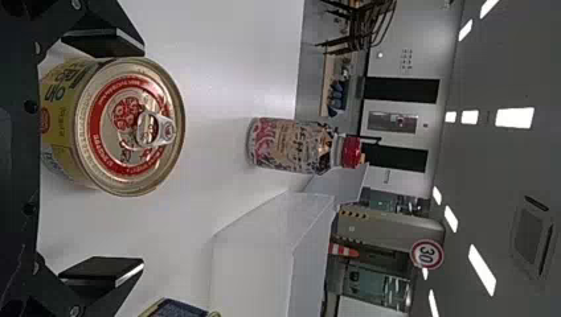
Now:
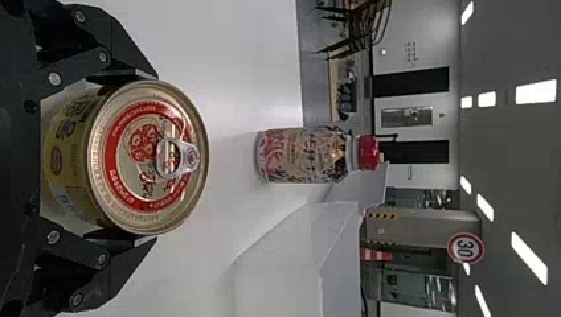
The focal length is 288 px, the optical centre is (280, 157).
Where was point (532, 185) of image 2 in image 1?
[496, 203]
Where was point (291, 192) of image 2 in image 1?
[275, 178]
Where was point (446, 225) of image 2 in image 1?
[412, 230]
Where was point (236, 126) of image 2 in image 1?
[234, 109]
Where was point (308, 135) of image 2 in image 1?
[299, 128]
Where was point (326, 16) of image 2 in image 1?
[330, 10]
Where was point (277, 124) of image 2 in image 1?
[270, 113]
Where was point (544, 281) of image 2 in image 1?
[491, 293]
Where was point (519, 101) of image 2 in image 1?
[498, 123]
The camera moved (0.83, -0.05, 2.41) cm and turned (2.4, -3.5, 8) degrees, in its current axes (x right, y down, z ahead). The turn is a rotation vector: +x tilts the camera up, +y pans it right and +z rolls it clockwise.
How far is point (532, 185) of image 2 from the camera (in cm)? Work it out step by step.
Match in image 1: (496, 203)
Lens distortion: small
Without the rotation = (496, 203) rotated by (-2.4, 3.5, -8) degrees = (532, 184)
Parallax in y = 184 - 185 = -1 px, too small to triangulate
Depth by eye ≈ 413.7 cm
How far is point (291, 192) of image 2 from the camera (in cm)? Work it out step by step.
Match in image 1: (275, 178)
Lens distortion: small
Without the rotation = (275, 178) rotated by (-2.4, 3.5, -8) degrees = (296, 189)
Parallax in x = 296 - 291 = 5 px, too small to triangulate
Depth by eye ≈ 45.3 cm
